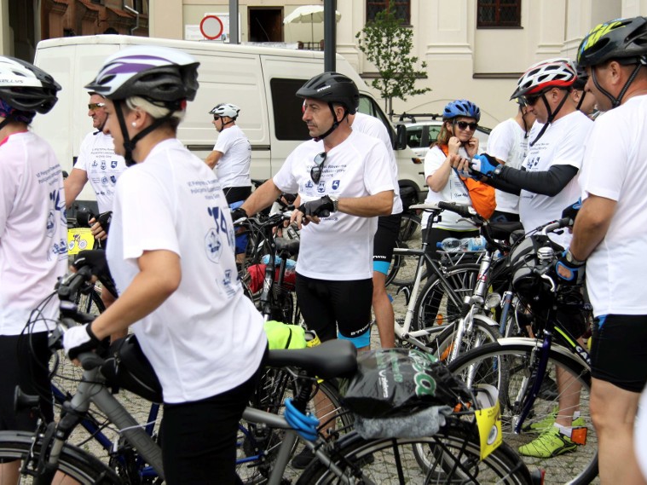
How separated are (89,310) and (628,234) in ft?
14.1

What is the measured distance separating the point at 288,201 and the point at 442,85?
23719 mm

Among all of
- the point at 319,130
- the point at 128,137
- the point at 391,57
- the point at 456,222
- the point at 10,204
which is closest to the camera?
the point at 128,137

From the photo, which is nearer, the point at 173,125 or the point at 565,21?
the point at 173,125

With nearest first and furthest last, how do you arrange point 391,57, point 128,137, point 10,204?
point 128,137, point 10,204, point 391,57

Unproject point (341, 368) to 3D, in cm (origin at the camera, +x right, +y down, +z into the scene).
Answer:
(6, 40, 277)

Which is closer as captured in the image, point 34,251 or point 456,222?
point 34,251

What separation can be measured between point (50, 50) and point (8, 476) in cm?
760

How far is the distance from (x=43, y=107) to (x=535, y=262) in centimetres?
227

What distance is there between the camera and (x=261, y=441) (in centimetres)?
354

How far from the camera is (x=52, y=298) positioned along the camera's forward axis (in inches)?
133

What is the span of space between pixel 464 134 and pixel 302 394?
12.7ft

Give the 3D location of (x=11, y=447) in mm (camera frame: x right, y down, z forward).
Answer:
(-1037, 680, 2911)

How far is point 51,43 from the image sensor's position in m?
9.82

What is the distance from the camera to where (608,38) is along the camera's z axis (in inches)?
133

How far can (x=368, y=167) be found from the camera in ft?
14.8

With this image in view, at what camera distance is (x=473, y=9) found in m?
28.5

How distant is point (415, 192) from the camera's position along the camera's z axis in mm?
11830

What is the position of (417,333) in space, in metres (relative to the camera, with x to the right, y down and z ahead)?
(0.61, 0.60, 5.72)

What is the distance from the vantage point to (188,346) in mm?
2540

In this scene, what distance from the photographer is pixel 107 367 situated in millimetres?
2728

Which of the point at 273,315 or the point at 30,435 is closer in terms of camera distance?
the point at 30,435

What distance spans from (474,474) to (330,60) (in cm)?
679
